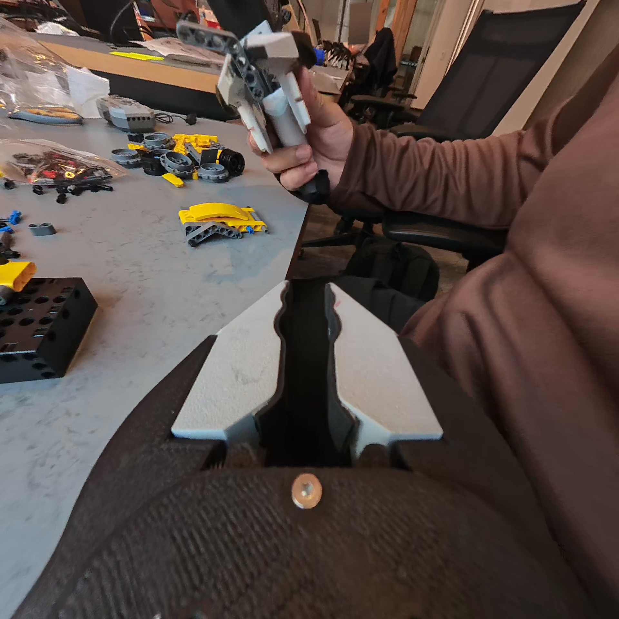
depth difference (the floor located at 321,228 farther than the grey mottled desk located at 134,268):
59 in.
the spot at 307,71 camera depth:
9 in.
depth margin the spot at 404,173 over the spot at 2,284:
7 in.
